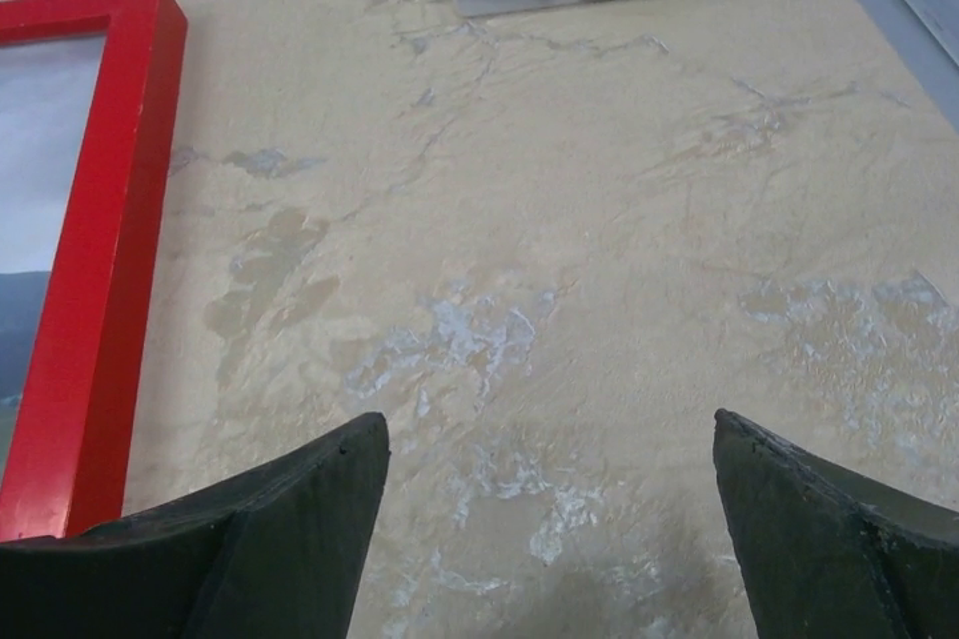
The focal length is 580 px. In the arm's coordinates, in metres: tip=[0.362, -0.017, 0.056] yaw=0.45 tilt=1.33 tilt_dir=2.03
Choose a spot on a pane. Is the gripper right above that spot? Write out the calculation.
Pane: at (37, 76)
Where the gripper would land: (555, 469)
Gap right in the image ≈ -0.230 m
Gap up in the image ≈ 0.172 m
Image right, in the arm's axes = (cos(yaw), sin(yaw)) = (cos(0.45), sin(0.45)) = (0.900, 0.435)
Image up, in the arm's axes = (-sin(yaw), cos(yaw)) = (-0.435, 0.900)
Move = gap right * image right + gap up * image up = -0.230 * (0.900, 0.435) + 0.172 * (-0.435, 0.900) = (-0.282, 0.055) m
New position = tip + move = (0.362, -0.017) + (-0.282, 0.055) = (0.080, 0.038) m
Distance to move = sqrt((-0.282)^2 + 0.055^2) = 0.287 m
Lined up (within 0.02 m)? 0.287 >= 0.02, so no
